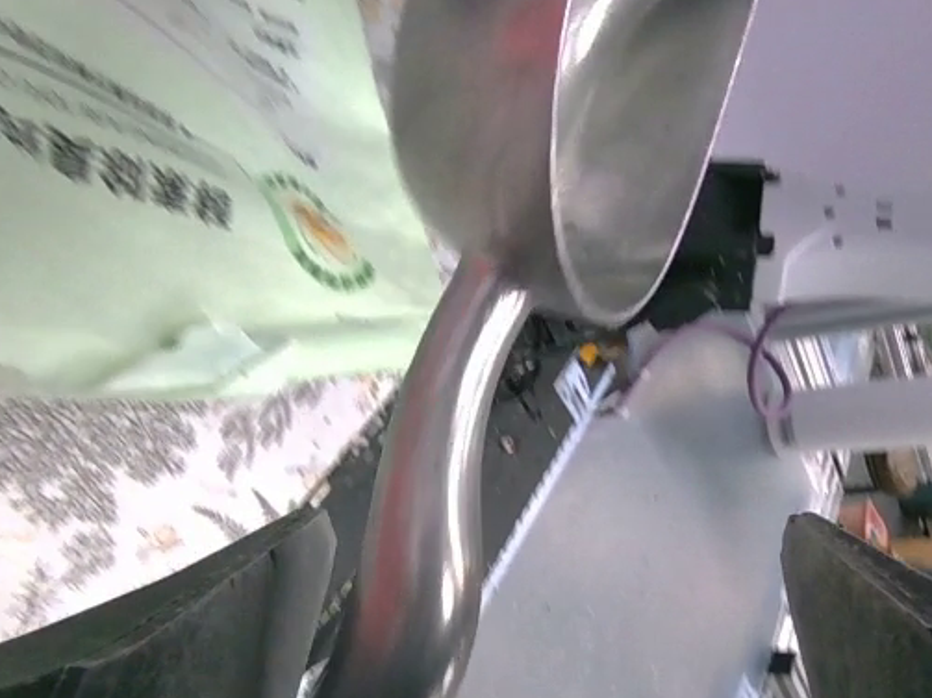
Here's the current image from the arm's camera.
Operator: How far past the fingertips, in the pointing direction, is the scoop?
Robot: about 3.0 cm
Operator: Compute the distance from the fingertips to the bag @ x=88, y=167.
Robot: about 15.5 cm
